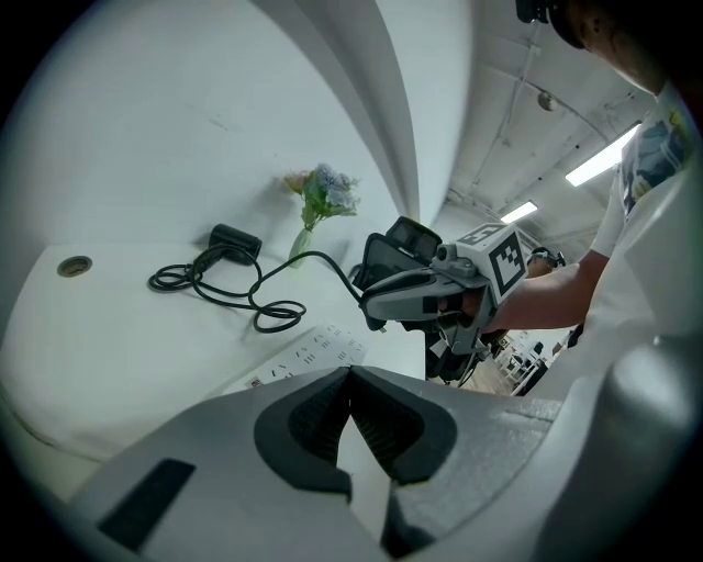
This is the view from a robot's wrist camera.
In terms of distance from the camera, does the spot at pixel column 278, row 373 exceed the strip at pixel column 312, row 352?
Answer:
No
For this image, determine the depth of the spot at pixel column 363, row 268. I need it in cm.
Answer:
118.8 cm, roughly.
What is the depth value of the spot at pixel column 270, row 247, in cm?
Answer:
Roughly 56.9 cm.
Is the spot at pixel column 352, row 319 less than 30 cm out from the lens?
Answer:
No
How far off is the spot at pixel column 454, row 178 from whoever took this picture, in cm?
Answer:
342.8 cm from the camera.
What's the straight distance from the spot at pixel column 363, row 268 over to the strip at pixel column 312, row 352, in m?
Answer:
Somewhere around 1.004 m.
